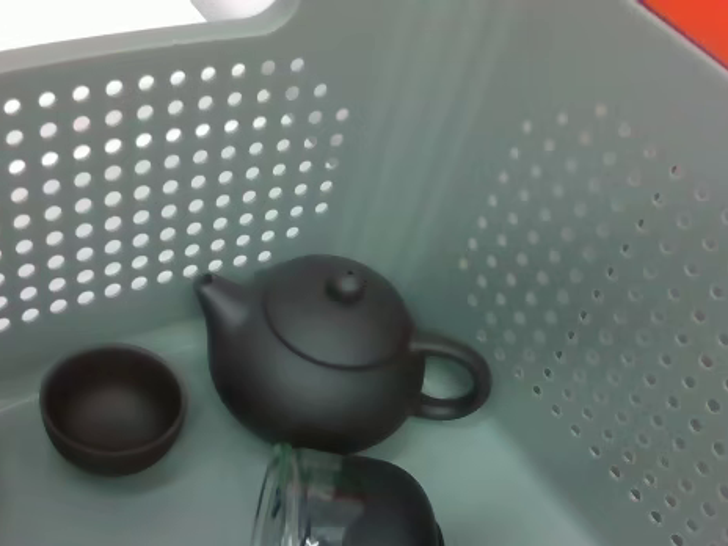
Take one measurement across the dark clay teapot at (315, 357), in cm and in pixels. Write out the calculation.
Real span: about 8.6 cm
Edge pixels: (212, 377), (436, 334)
Apparent span = sqrt((436 - 212)^2 + (377 - 334)^2) = 228 px
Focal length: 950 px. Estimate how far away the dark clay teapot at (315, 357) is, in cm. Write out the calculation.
Depth = focal length * real span / apparent span = 950 * 8.6 / 228 = 35.8 cm
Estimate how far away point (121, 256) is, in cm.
33.6
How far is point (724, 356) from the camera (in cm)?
28.7
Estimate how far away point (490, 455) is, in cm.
37.3
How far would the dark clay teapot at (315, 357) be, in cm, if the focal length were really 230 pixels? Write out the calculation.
Depth = focal length * real span / apparent span = 230 * 8.6 / 228 = 8.7 cm
